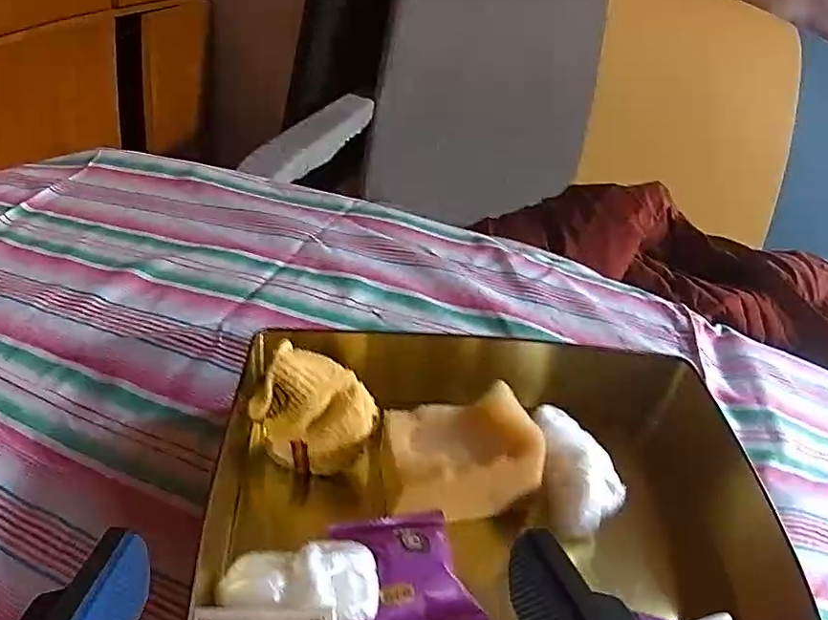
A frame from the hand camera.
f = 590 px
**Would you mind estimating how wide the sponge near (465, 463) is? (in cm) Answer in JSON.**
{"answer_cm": 8.0}

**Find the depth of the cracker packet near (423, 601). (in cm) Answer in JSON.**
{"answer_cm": 22.8}

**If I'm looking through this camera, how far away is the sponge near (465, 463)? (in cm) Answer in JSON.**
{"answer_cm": 27.0}

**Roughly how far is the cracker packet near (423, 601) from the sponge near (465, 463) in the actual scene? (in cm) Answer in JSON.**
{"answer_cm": 7.1}

